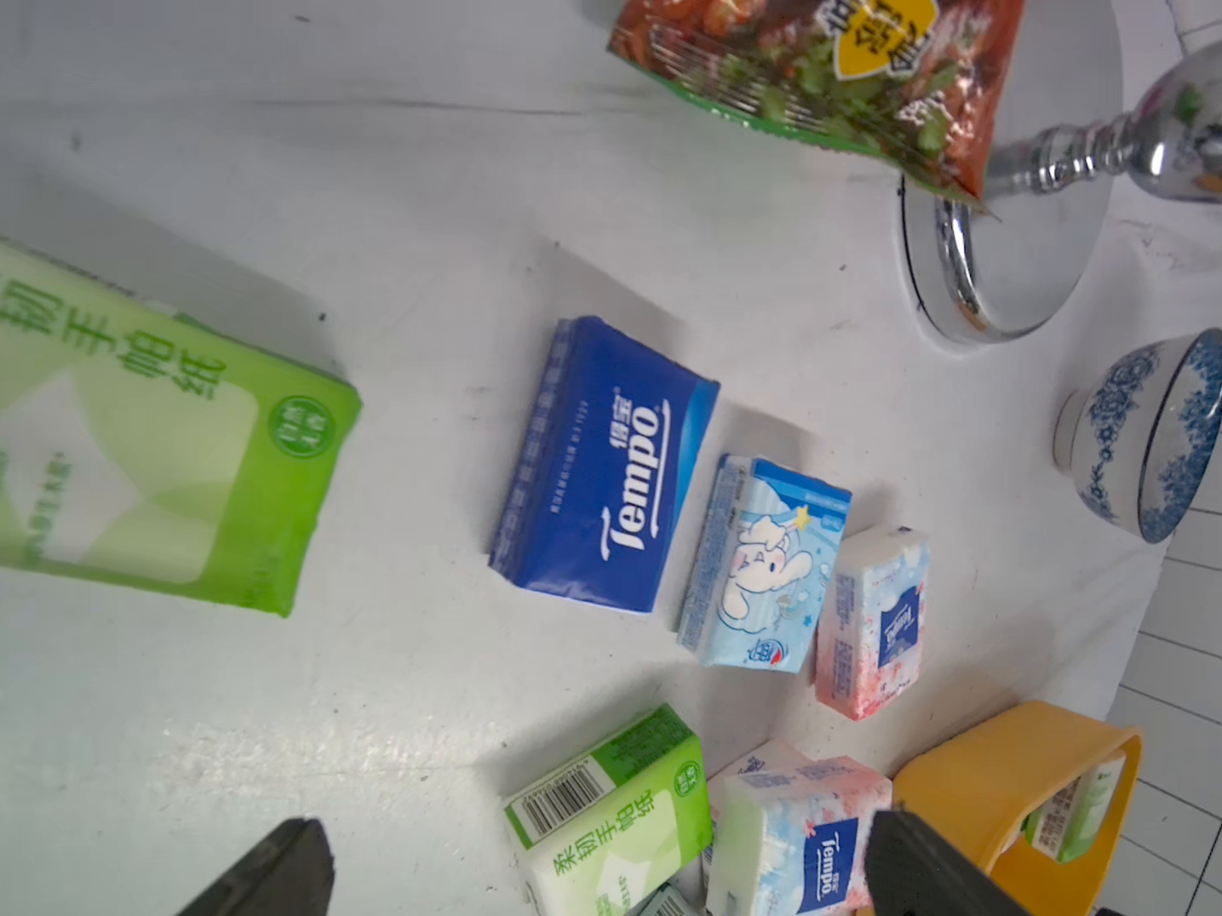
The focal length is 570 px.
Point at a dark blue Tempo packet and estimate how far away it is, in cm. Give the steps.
Position in the image: (624, 409)
Edges: (565, 596), (641, 345)
Apparent size = sqrt((641 - 565)^2 + (596 - 345)^2) = 262 px
True size ≈ 7.0 cm
Depth = focal length * true size / apparent size = 570 * 7.0 / 262 = 15.2 cm
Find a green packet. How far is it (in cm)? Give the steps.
Position in the image: (45, 427)
Edges: (42, 571), (117, 288)
Apparent size = sqrt((117 - 42)^2 + (571 - 288)^2) = 293 px
True size ≈ 5.0 cm
Depth = focal length * true size / apparent size = 570 * 5.0 / 293 = 9.7 cm
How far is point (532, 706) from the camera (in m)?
0.20
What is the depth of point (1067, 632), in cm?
46.4
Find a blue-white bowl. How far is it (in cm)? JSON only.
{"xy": [1135, 434], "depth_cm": 31.1}
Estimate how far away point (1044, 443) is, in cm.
36.4
